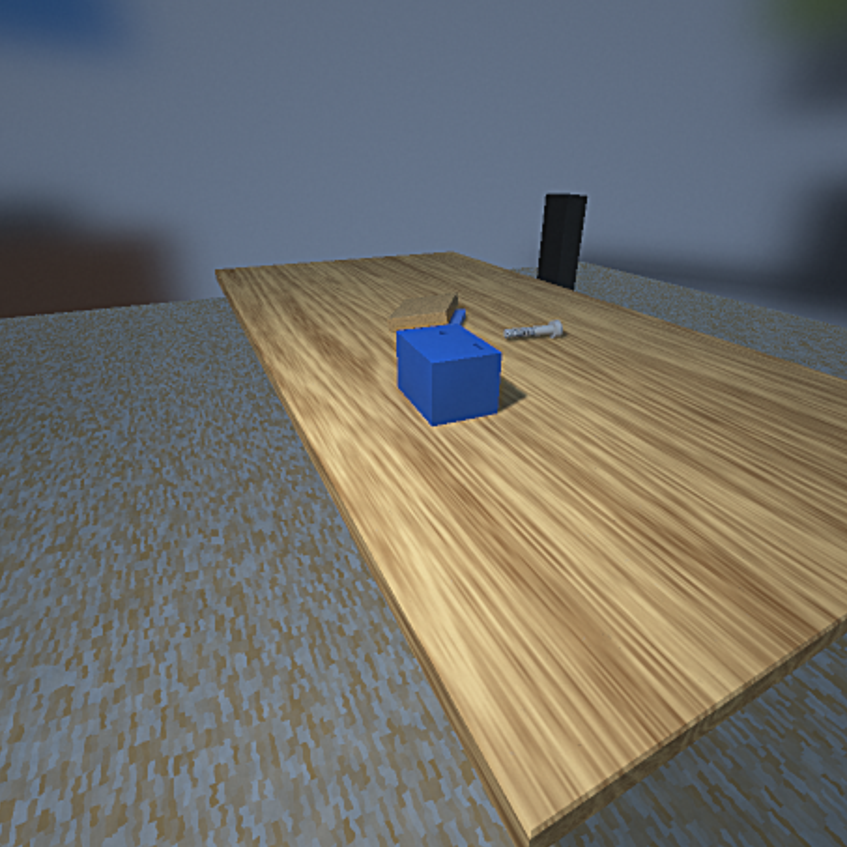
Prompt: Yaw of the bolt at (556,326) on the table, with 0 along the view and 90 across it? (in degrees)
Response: 74

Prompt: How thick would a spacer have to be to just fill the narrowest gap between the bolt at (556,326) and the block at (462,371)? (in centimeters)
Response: 17.2

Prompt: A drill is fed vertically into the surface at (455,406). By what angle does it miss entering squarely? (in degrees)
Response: 90

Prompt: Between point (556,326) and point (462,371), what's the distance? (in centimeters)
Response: 34.7

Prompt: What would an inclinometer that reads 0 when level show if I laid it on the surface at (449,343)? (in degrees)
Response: 1

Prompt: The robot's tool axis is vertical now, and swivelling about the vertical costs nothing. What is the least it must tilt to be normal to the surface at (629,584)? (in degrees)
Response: 0

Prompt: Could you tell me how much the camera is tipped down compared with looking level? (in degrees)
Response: 29

